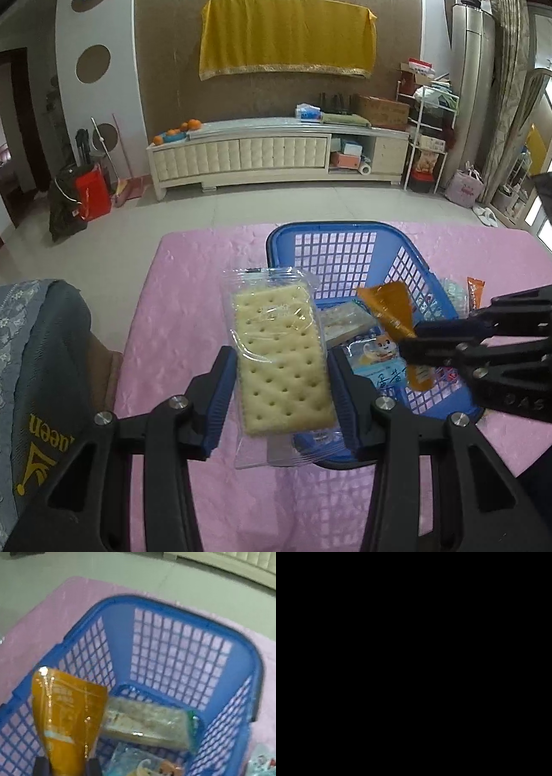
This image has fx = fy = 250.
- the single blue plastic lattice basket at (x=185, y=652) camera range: 10.9 inches.
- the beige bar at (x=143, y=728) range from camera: 9.9 inches.
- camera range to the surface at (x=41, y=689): 4.6 inches.
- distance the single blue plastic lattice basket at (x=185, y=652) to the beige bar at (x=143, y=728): 3.7 inches.
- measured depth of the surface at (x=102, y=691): 5.4 inches.
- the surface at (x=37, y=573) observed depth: 56.2 inches.
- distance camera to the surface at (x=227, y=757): 6.3 inches.
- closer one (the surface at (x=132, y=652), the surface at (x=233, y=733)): The surface at (x=233, y=733).
